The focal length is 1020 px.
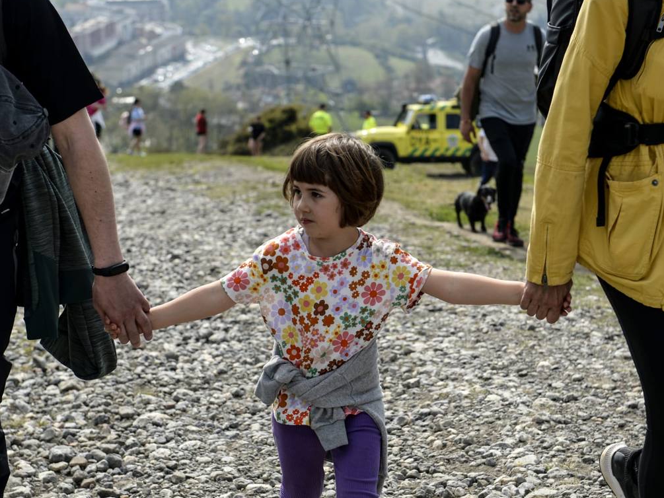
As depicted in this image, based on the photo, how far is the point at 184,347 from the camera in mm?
7779

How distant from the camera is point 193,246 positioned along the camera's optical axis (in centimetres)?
1189

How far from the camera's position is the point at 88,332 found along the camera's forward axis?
3.72m

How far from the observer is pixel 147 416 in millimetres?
6150

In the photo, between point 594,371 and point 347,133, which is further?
point 594,371

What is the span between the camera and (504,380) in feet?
21.4

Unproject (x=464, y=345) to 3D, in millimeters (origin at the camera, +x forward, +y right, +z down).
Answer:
(7443, 975, 706)

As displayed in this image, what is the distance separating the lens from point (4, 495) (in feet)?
16.3

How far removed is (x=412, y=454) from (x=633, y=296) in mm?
2433

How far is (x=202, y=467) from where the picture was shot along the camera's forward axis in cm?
533

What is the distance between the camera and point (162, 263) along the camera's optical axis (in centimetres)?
1109

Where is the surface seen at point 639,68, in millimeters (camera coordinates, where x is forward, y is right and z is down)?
(3110, 949, -557)

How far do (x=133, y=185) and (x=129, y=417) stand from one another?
13.2 metres

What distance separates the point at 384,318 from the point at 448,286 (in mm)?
266

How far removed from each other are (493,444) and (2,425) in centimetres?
290

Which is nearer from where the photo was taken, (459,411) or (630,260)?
(630,260)

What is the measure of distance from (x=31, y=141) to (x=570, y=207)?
171 centimetres

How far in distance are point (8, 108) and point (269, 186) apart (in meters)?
14.0

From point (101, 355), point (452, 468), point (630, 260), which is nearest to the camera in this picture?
point (630, 260)

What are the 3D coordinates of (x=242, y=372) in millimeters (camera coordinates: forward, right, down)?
(7109, -620, 857)

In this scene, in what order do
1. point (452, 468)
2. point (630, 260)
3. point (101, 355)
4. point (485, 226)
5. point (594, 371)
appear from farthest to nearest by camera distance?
1. point (485, 226)
2. point (594, 371)
3. point (452, 468)
4. point (101, 355)
5. point (630, 260)

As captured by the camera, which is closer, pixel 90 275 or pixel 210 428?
pixel 90 275

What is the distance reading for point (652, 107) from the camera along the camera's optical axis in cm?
312
